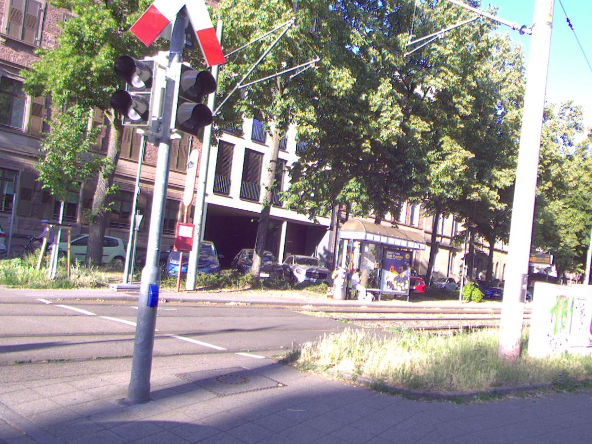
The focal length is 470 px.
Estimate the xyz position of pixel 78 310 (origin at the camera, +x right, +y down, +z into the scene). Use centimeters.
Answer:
(-401, 160, 929)

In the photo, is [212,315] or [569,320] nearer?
[569,320]

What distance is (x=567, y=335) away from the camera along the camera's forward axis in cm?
750

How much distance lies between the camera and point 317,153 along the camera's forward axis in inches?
825

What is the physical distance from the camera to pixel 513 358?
6.76m

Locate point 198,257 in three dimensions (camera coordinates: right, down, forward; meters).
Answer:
(-2.95, 1.05, 14.94)

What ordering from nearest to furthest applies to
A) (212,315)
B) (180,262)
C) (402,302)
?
(212,315)
(180,262)
(402,302)

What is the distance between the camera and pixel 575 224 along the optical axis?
3903 centimetres

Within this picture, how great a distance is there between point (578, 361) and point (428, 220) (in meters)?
39.7

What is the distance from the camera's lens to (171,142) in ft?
14.4

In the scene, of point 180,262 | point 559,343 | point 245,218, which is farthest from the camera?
point 245,218

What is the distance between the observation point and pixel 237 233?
38.5 metres

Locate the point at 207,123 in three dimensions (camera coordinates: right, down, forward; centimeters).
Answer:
(-73, -80, 421)

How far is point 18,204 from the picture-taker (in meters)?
24.1

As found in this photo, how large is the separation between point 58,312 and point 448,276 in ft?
149

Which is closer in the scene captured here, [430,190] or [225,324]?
[225,324]

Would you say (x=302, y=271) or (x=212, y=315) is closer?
(x=212, y=315)

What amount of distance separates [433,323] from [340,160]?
8423 millimetres

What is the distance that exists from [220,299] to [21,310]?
5379 millimetres

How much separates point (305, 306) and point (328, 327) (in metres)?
4.06

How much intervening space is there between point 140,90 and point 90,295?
833cm

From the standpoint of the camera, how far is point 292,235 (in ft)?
125

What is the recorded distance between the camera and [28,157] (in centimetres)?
2428
